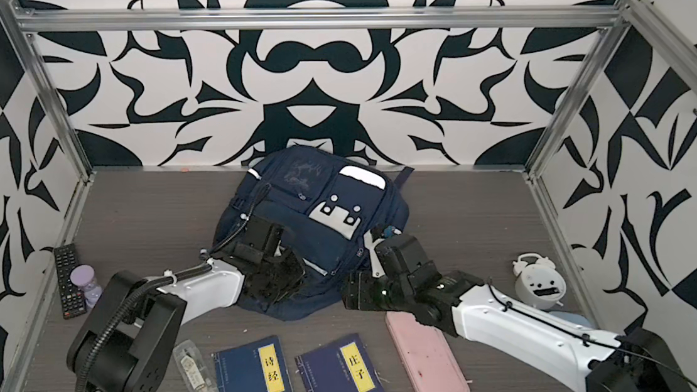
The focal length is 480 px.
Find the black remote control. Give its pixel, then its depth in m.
(66, 255), 1.040 m
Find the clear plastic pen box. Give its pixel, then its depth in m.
(203, 387), 0.866 m
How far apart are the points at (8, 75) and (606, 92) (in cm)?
127.9
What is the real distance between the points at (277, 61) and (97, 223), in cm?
59.8
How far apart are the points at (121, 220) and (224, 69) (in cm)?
42.9
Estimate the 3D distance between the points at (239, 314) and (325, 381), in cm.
21.8
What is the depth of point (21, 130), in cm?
101.1
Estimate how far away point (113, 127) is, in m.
1.198
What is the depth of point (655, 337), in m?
0.473
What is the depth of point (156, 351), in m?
0.514
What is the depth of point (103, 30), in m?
0.997
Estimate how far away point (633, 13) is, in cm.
90.6
